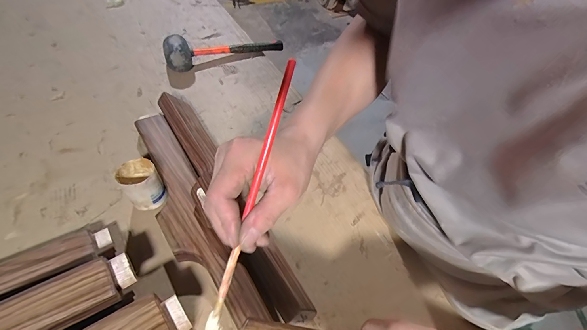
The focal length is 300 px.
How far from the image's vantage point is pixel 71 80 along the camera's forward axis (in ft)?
2.72

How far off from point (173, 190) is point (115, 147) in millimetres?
241

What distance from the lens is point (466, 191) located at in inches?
11.96

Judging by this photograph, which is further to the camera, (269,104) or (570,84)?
(269,104)

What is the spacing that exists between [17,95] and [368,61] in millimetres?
928

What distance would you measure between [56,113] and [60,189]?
278 millimetres

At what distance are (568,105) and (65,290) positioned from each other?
0.54 meters

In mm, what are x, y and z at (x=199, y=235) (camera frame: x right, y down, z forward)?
(-149, 112, 478)

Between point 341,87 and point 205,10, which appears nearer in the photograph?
point 341,87

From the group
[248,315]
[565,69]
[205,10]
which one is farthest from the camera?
[205,10]

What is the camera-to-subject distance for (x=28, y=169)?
0.63 metres

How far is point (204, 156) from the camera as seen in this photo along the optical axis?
564 millimetres

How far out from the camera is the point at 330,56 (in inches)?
14.92

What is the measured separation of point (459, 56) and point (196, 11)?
3.899 ft

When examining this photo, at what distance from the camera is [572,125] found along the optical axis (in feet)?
0.63

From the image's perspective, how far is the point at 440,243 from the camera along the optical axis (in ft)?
1.27

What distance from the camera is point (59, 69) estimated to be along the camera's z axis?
874mm

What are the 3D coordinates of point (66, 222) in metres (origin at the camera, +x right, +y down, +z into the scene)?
(-0.406, 0.103, 0.545)

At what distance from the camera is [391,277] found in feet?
1.54

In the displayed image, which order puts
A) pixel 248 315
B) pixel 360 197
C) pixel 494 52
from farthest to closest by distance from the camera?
1. pixel 360 197
2. pixel 248 315
3. pixel 494 52

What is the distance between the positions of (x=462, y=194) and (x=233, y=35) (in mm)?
961

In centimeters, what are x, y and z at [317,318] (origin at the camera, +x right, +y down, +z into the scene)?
(3.4, 22.2, 43.4)

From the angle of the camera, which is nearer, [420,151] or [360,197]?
[420,151]
